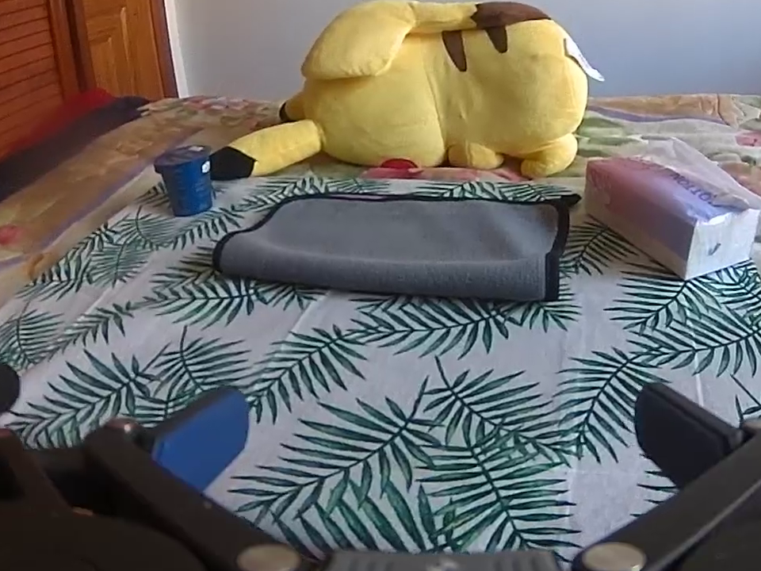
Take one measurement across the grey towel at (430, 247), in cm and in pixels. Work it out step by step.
True size ≈ 29.2 cm
Endpoints: (216, 247), (563, 248)
Size in pixels = √((563 − 216)² + (248 − 247)²) = 347 px
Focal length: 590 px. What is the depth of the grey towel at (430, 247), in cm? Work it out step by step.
Depth = focal length × true size / size in pixels = 590 × 29.2 / 347 = 49.6 cm
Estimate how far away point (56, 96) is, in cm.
87.7
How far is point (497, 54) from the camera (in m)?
0.705
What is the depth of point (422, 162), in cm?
75.1
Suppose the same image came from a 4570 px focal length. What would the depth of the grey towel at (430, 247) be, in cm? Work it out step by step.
Depth = focal length × true size / size in pixels = 4570 × 29.2 / 347 = 384.6 cm
